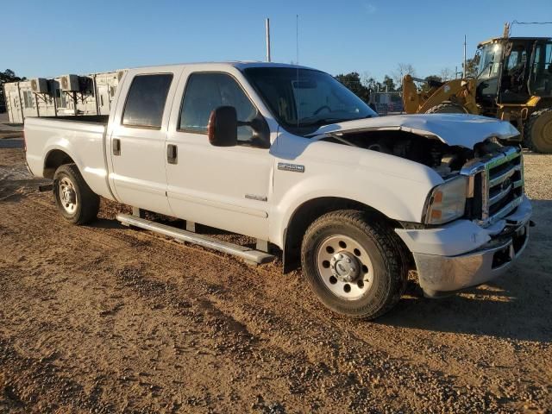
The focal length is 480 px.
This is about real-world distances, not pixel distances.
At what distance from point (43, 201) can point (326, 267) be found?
20.4 ft

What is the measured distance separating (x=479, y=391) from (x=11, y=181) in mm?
10030

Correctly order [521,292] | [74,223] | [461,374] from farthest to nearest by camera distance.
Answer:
[74,223] → [521,292] → [461,374]

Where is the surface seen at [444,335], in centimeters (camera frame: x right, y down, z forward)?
(126, 96, 357)

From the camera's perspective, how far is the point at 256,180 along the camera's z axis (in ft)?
13.8

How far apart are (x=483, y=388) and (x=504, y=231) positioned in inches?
50.9

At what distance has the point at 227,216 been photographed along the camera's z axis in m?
4.54

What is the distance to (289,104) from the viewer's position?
445 centimetres

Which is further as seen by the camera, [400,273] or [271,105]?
[271,105]

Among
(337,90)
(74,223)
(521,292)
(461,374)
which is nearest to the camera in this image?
(461,374)

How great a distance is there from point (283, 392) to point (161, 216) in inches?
167

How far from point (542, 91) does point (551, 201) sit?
7955 millimetres

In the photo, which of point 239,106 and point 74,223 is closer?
point 239,106

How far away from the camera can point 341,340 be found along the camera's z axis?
11.5 feet

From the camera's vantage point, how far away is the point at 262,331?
3.63m

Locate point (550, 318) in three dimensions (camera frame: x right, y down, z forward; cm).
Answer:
(216, 88, 375)

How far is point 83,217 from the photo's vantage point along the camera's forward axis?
6492 millimetres

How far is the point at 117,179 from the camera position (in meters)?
5.56

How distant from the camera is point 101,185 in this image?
231 inches

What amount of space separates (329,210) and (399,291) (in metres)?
0.92

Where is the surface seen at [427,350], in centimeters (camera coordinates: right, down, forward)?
(106, 101, 335)

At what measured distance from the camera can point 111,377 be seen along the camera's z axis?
3.04 meters
